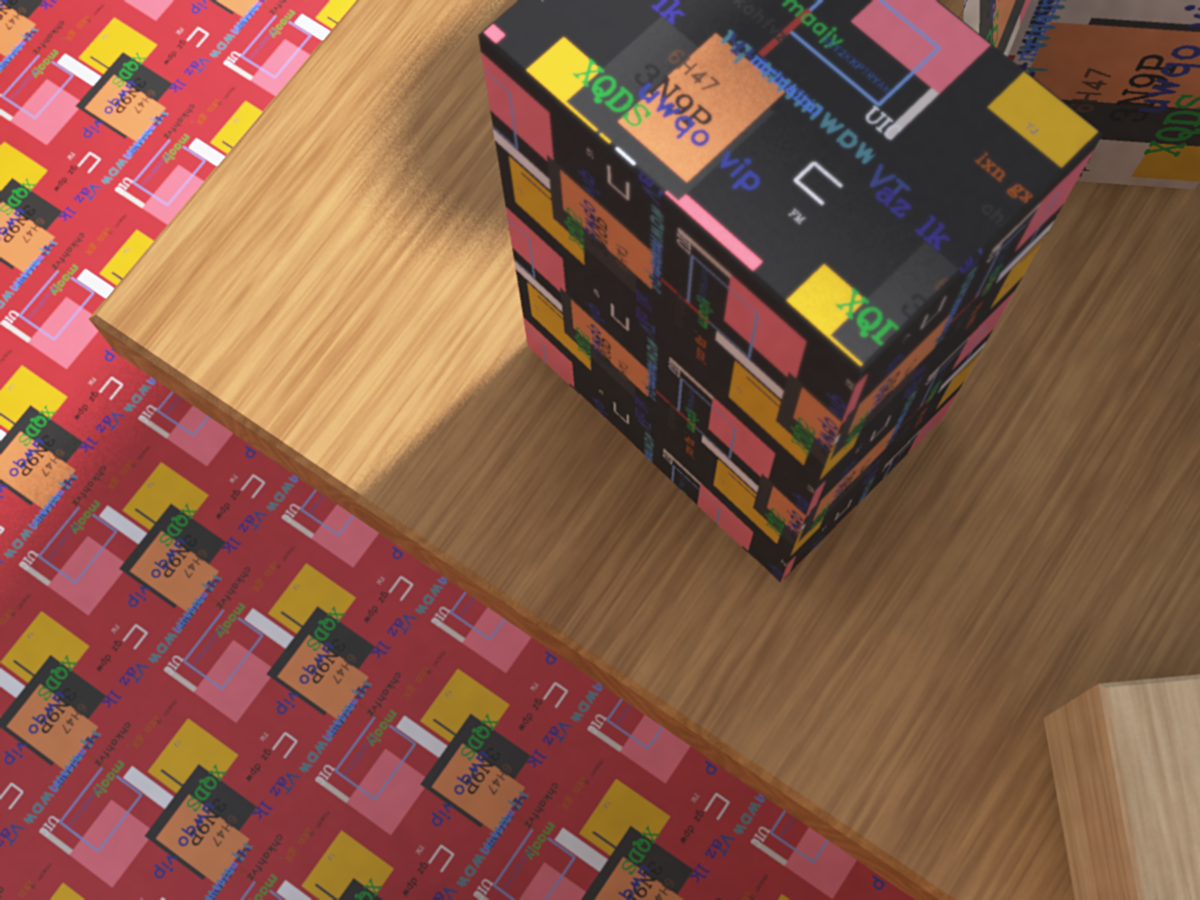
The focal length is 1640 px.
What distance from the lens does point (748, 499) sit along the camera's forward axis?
0.392m

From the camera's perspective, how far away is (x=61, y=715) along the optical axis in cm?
129.7

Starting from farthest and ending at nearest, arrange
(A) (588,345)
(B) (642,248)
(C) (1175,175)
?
(C) (1175,175) > (A) (588,345) > (B) (642,248)

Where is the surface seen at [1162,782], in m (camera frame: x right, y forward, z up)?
(0.123, 0.359, -0.073)

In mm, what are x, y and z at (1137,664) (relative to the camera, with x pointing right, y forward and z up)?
(138, 420, -55)

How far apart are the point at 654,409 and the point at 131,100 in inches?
46.89

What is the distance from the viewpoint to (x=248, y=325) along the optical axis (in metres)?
0.453

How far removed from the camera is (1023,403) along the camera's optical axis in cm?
44.2

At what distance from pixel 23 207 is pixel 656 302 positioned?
1.227 meters

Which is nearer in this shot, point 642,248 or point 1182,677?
point 642,248

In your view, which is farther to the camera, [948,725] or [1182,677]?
[948,725]

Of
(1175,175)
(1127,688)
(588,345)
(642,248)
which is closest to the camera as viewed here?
(642,248)

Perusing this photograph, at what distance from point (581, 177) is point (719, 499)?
12.2cm

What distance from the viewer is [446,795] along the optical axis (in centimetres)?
127.3

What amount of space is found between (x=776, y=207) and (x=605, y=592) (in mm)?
163

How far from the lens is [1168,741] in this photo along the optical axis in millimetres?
362

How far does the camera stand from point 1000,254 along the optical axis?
0.304 metres

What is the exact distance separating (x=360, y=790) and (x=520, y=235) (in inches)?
38.08

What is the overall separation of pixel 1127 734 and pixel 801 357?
5.16 inches

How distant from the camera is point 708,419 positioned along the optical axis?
0.369 metres

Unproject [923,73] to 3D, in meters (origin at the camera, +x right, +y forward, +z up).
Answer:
(0.058, 0.296, 0.068)

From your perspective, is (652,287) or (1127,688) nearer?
(652,287)

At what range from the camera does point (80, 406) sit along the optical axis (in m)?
1.377
